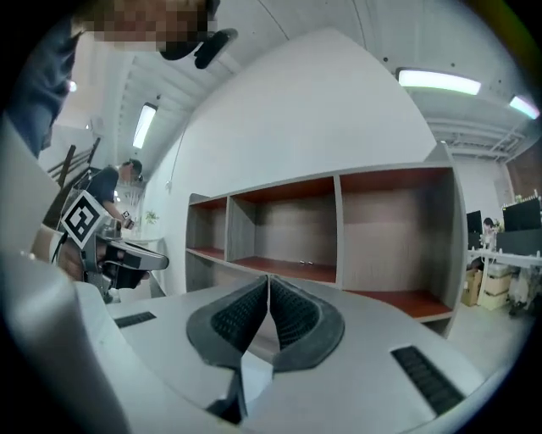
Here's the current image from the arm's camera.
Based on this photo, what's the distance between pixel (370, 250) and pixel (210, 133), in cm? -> approx. 117.8 centimetres
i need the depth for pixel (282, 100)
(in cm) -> approx. 50.0 centimetres
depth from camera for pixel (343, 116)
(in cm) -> approx. 34.4 centimetres
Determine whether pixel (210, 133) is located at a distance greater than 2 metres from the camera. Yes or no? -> no
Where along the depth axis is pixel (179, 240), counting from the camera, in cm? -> approx. 87.7 centimetres
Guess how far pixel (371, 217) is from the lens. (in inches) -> approx. 11.2 inches
